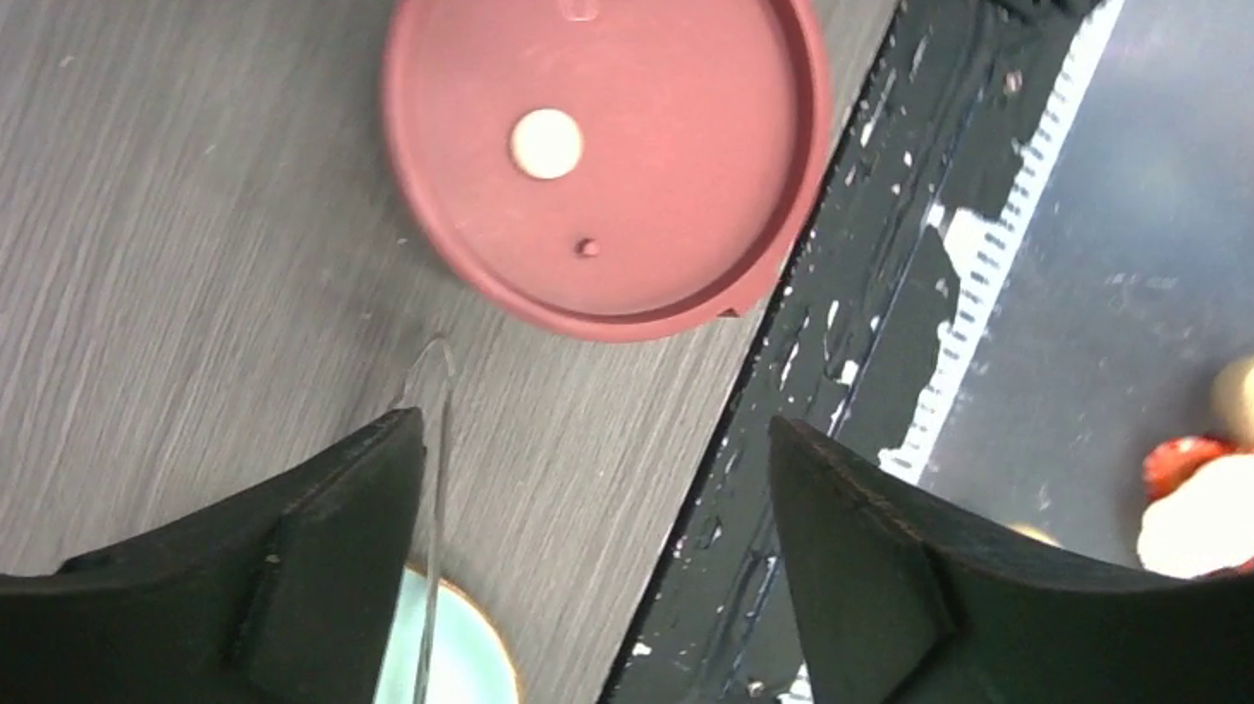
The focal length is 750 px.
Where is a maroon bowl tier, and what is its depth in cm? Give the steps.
Location: (608, 47)
Opposite edges: (387, 132), (828, 132)
Size in pixels = 828 - 387 = 441 px
Real size ≈ 14.3 cm
Depth = focal length · real size / size in pixels = 750 · 14.3 / 441 = 24.3 cm
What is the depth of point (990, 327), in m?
0.41
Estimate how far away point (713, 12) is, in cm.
24.2
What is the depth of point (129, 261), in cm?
27.9
